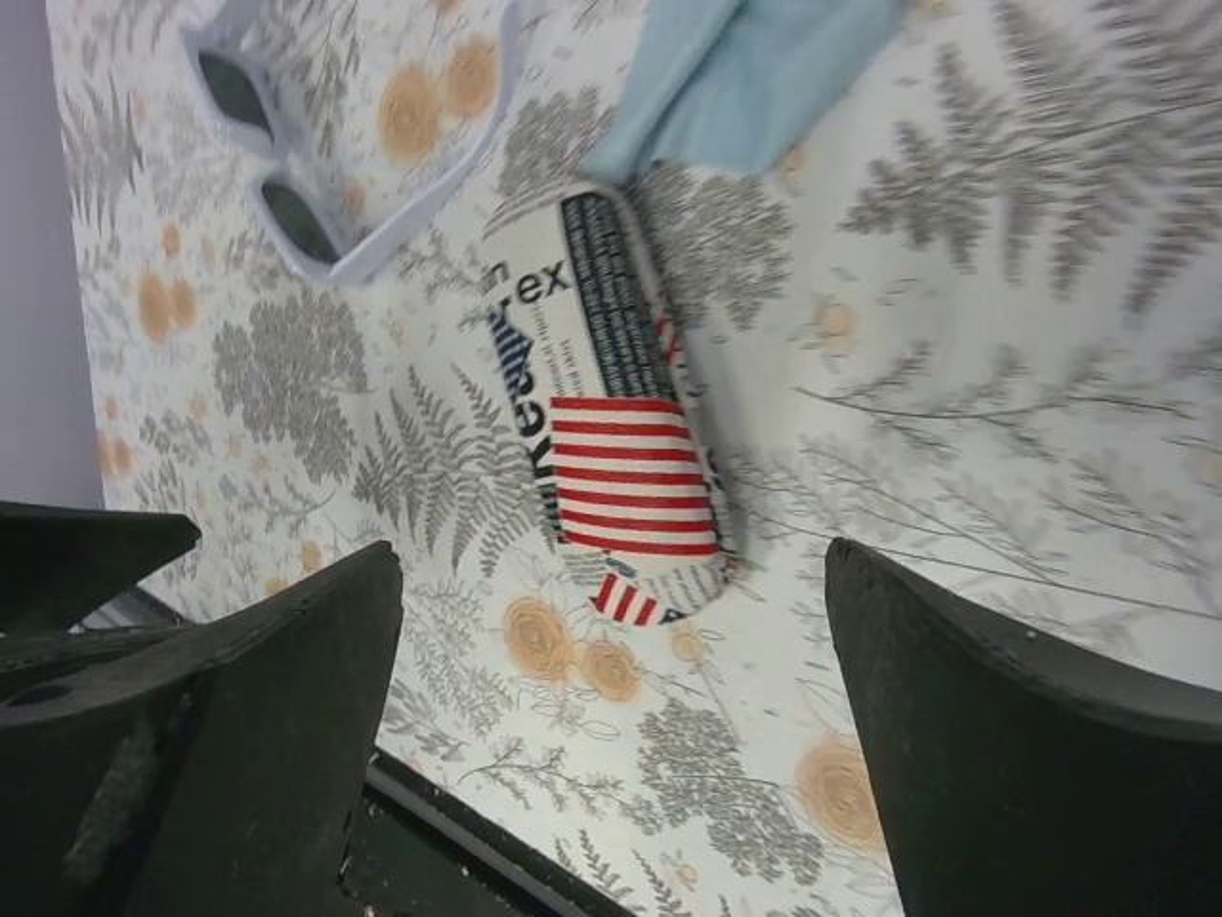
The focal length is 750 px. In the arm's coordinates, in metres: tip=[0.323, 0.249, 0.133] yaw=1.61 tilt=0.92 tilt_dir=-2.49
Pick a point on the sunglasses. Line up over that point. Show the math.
Sunglasses: pixel (302, 214)
Going straight down, the gripper lands at: (833, 478)
Offset right in the picture ≈ -0.246 m
Offset up in the picture ≈ 0.105 m
Picture right, in the arm's axes = (cos(yaw), sin(yaw)) = (cos(1.61), sin(1.61)) = (-0.039, 0.999)
Picture up, in the arm's axes = (-sin(yaw), cos(yaw)) = (-0.999, -0.039)
Move = offset right · picture right + offset up · picture up = -0.246 · (-0.039, 0.999) + 0.105 · (-0.999, -0.039) = (-0.095, -0.250) m
Goal = tip + move = (0.323, 0.249) + (-0.095, -0.250) = (0.228, -0.001) m
Length of the move = √((-0.095)² + (-0.250)²) = 0.267 m
Lined up before moving (within 0.02 m)? 0.267 ≥ 0.02, so no
